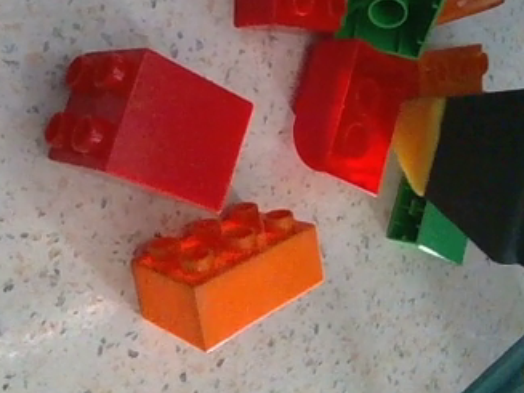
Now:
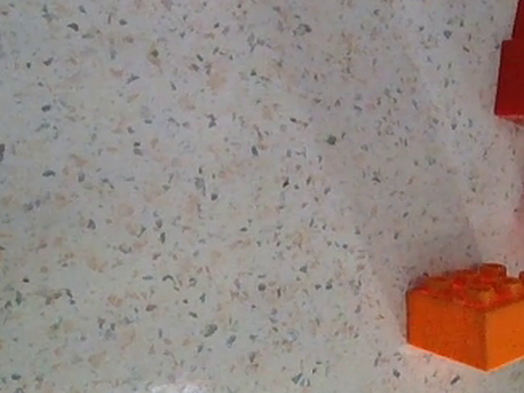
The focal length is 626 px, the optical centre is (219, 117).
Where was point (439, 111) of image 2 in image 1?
[148, 39]
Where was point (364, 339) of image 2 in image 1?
[76, 331]
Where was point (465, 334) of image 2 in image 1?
[183, 311]
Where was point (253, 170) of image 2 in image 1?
out of view
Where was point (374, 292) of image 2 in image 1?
[81, 276]
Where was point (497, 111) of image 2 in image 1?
[238, 22]
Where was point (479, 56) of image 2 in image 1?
out of view
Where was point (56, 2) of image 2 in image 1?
out of view
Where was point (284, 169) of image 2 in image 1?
out of view
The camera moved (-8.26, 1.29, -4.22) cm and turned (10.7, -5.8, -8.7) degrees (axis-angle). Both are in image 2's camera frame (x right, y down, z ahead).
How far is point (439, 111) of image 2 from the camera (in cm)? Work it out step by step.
Same point in image 1: (148, 39)
Lens distortion: small
Without the rotation = (148, 39) rotated by (-10.7, 5.8, 8.7) degrees = (215, 151)
Shift in x = 215 - 439 = -224 px
Pixels from centre = 215 - 219 = -4 px
Depth = (focal length * move right - pixels from centre * move ahead) / shift = (626 * (-8.26) - (-4) * (-4.22)) / (-224) = (-5170.76 - 16.88) / (-224) = -5187.64 / (-224) = 23.2 cm
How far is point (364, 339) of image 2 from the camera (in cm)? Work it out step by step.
Same point in image 1: (76, 331)
Lens distortion: small
Without the rotation = (76, 331) rotated by (-10.7, 5.8, 8.7) degrees = (91, 444)
Shift in x = 91 - 364 = -273 px
Pixels from centre = 91 - 219 = -128 px
Depth = (focal length * move right - pixels from centre * move ahead) / shift = (626 * (-8.26) - (-128) * (-4.22)) / (-273) = (-5170.76 - 540.16) / (-273) = -5710.92 / (-273) = 20.9 cm
